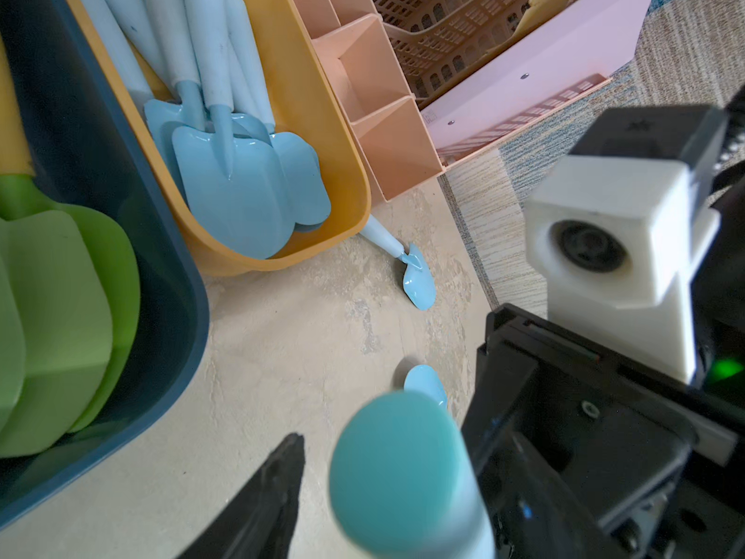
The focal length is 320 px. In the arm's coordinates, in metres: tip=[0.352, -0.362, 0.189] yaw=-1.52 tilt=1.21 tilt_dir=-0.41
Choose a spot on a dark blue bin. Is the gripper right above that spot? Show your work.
Dark blue bin: at (92, 165)
Going straight down, the gripper lands at: (197, 456)
Gap right in the picture ≈ -0.099 m
Gap up in the picture ≈ 0.118 m
Picture right, in the arm's axes = (cos(yaw), sin(yaw)) = (cos(-1.52), sin(-1.52)) = (0.051, -0.999)
Picture up, in the arm's axes = (-sin(yaw), cos(yaw)) = (0.999, 0.051)
Move = gap right × picture right + gap up × picture up = -0.099 × (0.051, -0.999) + 0.118 × (0.999, 0.051) = (0.113, 0.105) m
Target = tip + move = (0.352, -0.362) + (0.113, 0.105) = (0.465, -0.257) m
Length of the move = √(0.113² + 0.105²) = 0.154 m
Lined up (within 0.02 m)? 0.154 ≥ 0.02, so no
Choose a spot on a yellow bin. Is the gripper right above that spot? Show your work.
Yellow bin: at (305, 106)
Going straight down, the gripper lands at: (197, 456)
Gap right in the picture ≈ -0.007 m, ignoring height (the point only appears right of the landing spot because of the viewpoint)
Gap up in the picture ≈ 0.254 m
Picture right, in the arm's axes = (cos(yaw), sin(yaw)) = (cos(-1.52), sin(-1.52)) = (0.051, -0.999)
Picture up, in the arm's axes = (-sin(yaw), cos(yaw)) = (0.999, 0.051)
Move = gap right × picture right + gap up × picture up = -0.007 × (0.051, -0.999) + 0.254 × (0.999, 0.051) = (0.253, 0.020) m
Target = tip + move = (0.352, -0.362) + (0.253, 0.020) = (0.605, -0.342) m
Length of the move = √(0.253² + 0.020²) = 0.254 m
Lined up (within 0.02 m)? 0.254 ≥ 0.02, so no
